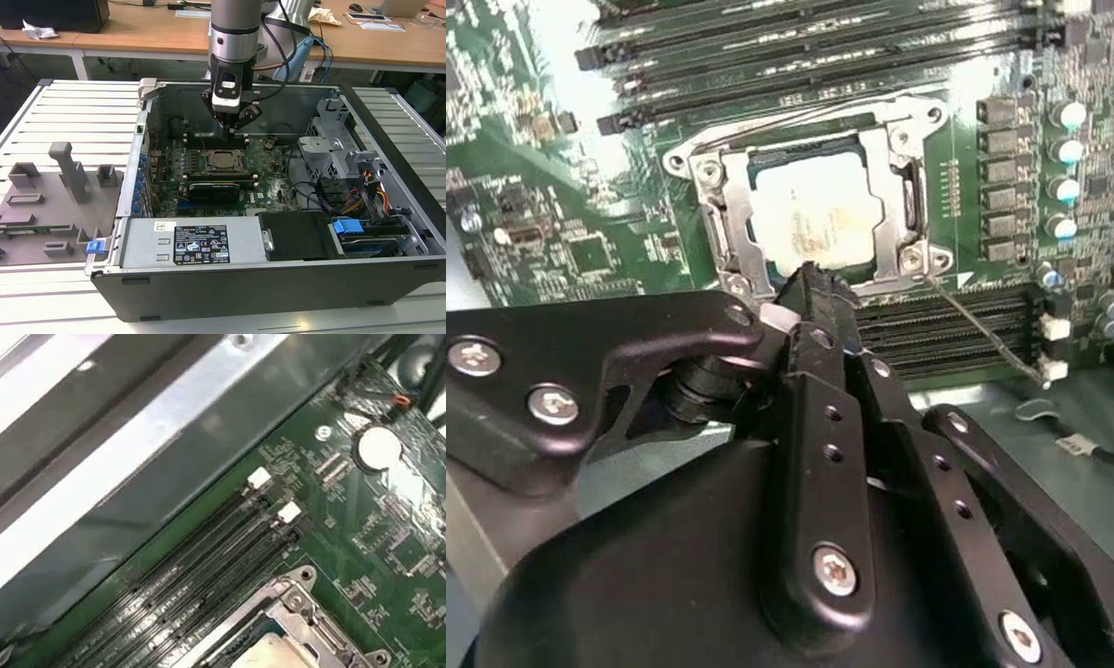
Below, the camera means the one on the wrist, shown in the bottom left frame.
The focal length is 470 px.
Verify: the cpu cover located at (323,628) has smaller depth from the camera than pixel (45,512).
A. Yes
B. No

B

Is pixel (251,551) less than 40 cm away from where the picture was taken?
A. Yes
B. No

A

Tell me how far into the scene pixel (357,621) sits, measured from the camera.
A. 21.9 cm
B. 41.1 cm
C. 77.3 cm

A

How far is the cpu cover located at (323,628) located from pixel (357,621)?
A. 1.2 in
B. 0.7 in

B

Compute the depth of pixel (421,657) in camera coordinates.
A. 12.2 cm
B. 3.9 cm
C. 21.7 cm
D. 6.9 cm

C

